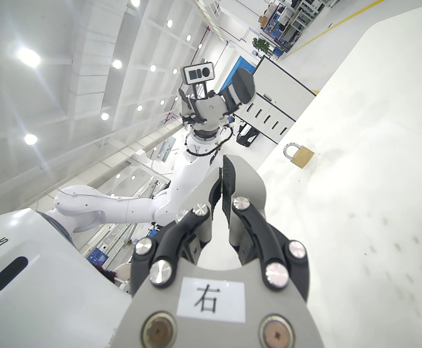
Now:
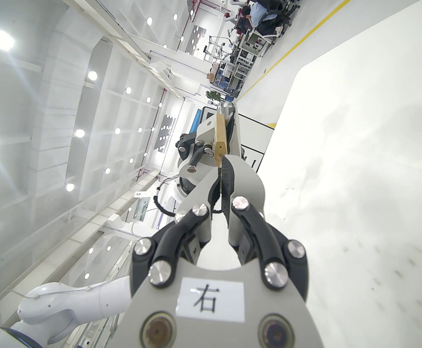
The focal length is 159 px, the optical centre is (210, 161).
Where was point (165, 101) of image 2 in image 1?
[206, 43]
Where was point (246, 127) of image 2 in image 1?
[288, 89]
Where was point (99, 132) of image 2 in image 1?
[135, 66]
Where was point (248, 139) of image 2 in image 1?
[286, 102]
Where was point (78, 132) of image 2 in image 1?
[115, 63]
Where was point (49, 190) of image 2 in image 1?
[86, 116]
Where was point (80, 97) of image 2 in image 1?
[121, 24]
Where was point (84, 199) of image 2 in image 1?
[116, 131]
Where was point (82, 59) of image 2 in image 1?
out of view
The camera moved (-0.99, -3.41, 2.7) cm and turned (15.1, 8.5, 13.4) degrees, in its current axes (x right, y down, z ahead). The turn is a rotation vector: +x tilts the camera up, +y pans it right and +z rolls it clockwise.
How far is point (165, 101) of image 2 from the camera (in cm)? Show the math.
Same point in image 1: (206, 43)
Lens distortion: small
Without the rotation = (206, 43) rotated by (-15.1, -8.5, -13.4) degrees = (165, 102)
Shift in y = 102 - 101 = 1 px, too small to triangulate
Estimated depth: about 569.5 cm
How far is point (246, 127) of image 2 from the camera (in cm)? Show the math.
Same point in image 1: (288, 89)
Lens distortion: small
Without the rotation = (288, 89) rotated by (-15.1, -8.5, -13.4) degrees = (244, 126)
Shift in x = 244 - 246 = -2 px, too small to triangulate
Estimated depth: about 165.7 cm
